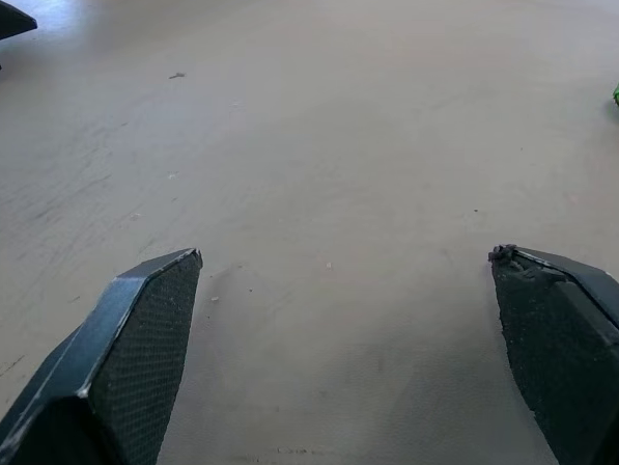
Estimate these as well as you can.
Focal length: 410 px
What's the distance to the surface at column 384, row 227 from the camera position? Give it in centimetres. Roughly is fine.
13
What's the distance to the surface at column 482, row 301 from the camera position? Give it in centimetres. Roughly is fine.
10
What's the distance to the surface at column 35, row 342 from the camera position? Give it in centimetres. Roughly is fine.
10
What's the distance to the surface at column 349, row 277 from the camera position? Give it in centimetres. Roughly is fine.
11
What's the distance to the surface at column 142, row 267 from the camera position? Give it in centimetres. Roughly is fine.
8
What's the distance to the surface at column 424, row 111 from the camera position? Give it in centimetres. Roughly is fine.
17
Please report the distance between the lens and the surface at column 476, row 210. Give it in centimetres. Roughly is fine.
13
